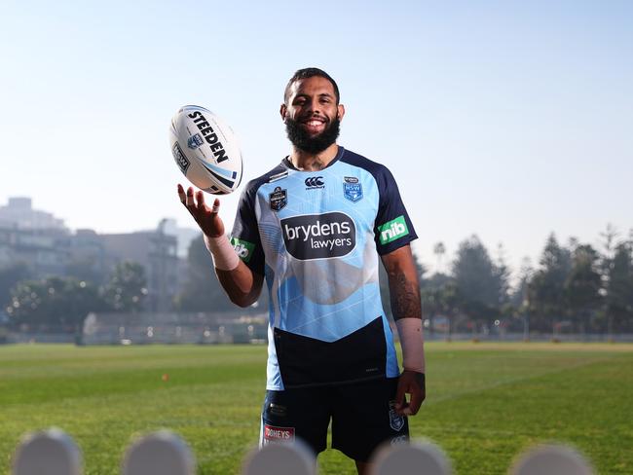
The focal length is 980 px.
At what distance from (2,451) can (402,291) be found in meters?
7.93

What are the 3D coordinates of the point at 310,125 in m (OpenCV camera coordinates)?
(-0.03, -0.52, 4.53)

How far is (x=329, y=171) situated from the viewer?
4.58 metres

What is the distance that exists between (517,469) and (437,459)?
17 cm

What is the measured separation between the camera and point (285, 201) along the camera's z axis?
4543 millimetres

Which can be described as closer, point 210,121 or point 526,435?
point 210,121

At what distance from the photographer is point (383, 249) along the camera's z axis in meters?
4.62

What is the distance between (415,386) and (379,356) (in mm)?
214

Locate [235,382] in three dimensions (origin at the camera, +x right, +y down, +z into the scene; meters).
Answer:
(-2.03, 3.60, 24.45)

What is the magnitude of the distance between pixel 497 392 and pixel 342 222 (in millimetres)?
16383

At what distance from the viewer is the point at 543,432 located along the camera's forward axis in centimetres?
1276

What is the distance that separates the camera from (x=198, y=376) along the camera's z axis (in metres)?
27.6

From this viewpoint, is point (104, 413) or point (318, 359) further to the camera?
point (104, 413)

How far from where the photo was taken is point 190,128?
15.6 ft

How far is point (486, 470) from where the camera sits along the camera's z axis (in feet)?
31.1

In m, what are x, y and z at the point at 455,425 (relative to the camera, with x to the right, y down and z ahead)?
(1.91, 2.59, 13.49)

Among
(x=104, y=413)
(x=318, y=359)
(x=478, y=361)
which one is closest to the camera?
(x=318, y=359)

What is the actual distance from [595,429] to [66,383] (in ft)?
49.6

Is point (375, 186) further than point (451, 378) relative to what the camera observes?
No

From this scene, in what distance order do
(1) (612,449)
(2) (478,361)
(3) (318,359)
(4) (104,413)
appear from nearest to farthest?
(3) (318,359)
(1) (612,449)
(4) (104,413)
(2) (478,361)

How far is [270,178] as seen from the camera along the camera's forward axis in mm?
4664

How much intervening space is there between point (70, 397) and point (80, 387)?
126 inches

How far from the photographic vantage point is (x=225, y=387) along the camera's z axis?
22.1 meters
